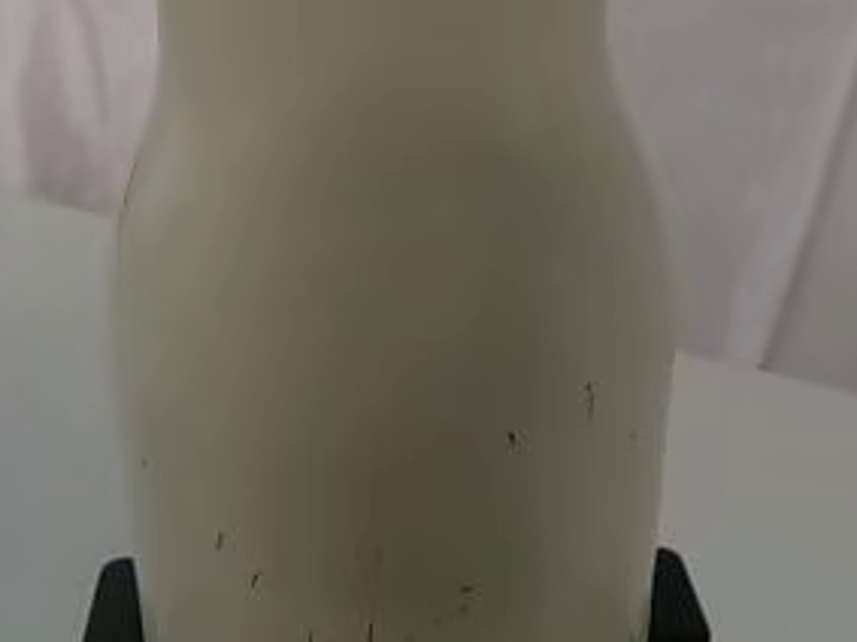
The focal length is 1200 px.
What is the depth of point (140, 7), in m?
0.63
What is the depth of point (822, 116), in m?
0.48
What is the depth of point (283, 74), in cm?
11.4
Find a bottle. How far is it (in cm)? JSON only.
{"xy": [392, 337], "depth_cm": 12.0}
